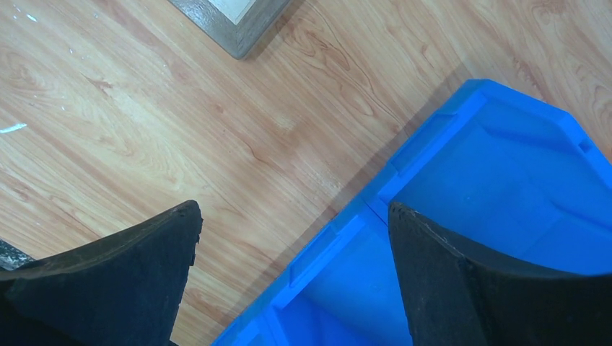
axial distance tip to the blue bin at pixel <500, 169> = 14.2 cm
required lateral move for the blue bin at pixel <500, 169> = right
